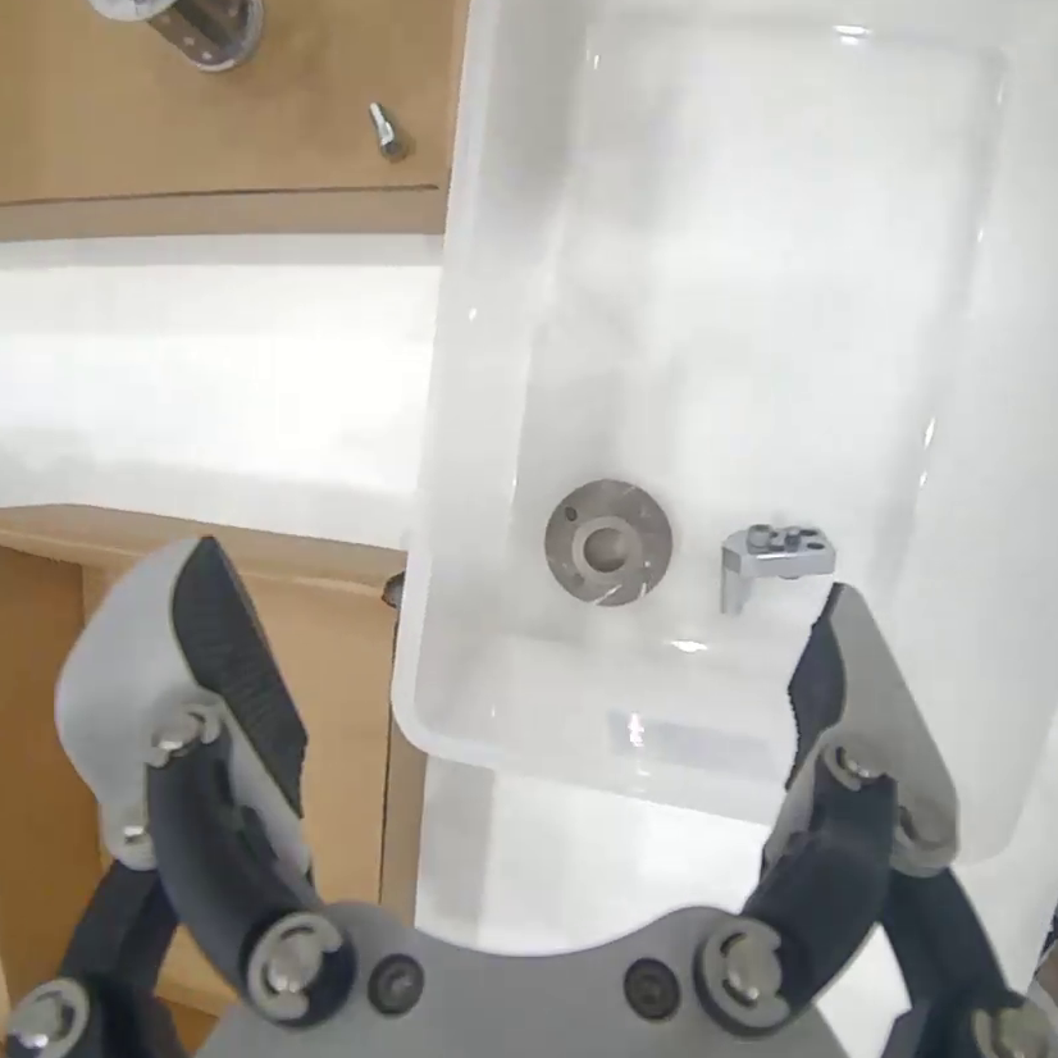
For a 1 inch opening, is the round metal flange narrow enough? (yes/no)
No
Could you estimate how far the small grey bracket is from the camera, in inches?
9.4 inches
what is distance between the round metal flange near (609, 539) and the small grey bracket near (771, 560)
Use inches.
2.6 inches
